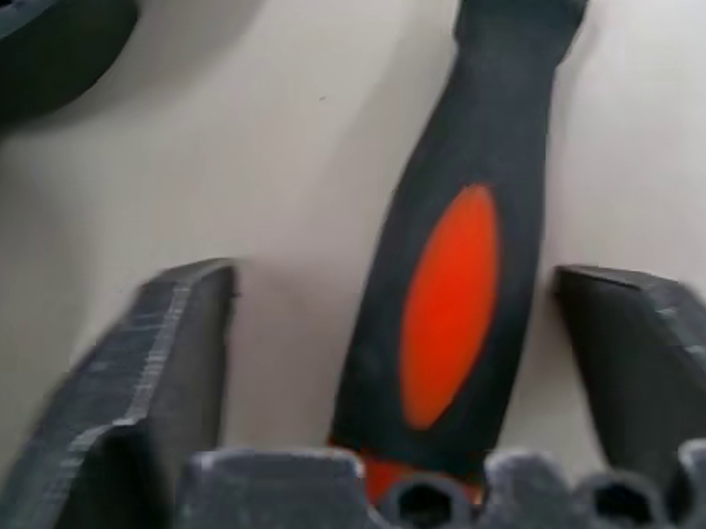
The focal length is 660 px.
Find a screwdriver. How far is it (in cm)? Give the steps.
Pixel: (438, 333)
Edge pixels: (405, 168), (543, 205)
Size in pixels = √((543 - 405)² + (205 - 168)²) = 143 px
Real size ≈ 2.1 cm
Depth = focal length × real size / size in pixels = 660 × 2.1 / 143 = 9.7 cm
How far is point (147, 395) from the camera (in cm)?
6.2
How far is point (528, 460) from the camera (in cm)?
6.0
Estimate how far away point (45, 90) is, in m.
0.104
